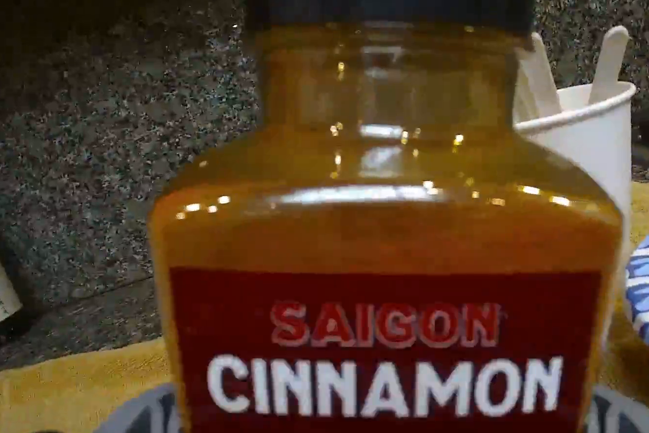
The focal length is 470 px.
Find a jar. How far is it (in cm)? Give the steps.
Position in the image: (385, 276)
Opposite edges: (159, 299), (618, 253)
Size in pixels = √((618 - 159)² + (299 - 253)²) = 461 px
Physical size ≈ 7.1 cm
Depth = focal length · physical size / size in pixels = 470 · 7.1 / 461 = 7.2 cm
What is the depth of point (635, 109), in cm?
59.7
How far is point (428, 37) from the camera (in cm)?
7.0
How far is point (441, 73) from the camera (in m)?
0.073
